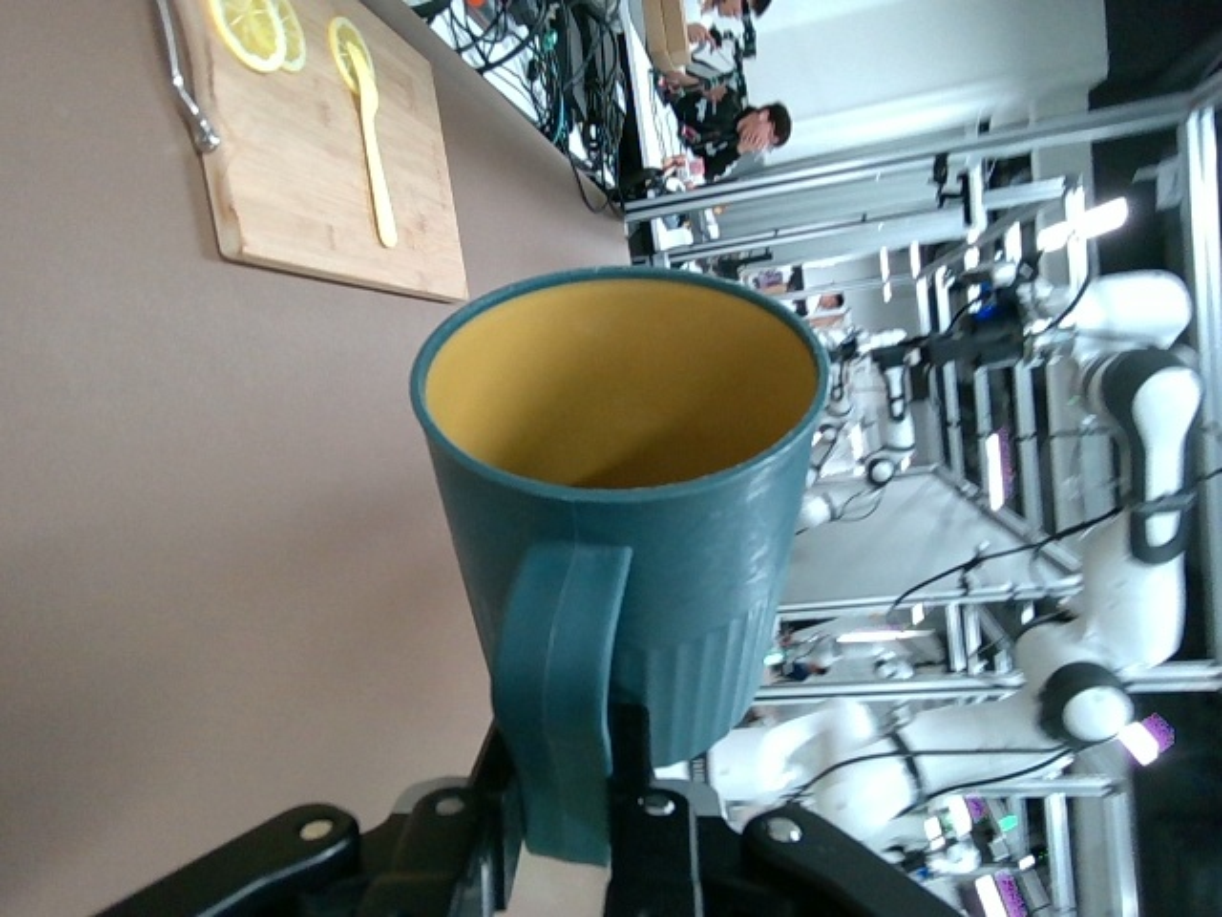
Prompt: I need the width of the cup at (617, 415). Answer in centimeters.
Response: 6.6 cm

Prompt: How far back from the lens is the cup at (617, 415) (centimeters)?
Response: 19.0 cm

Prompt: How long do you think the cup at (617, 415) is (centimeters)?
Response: 10.9 cm

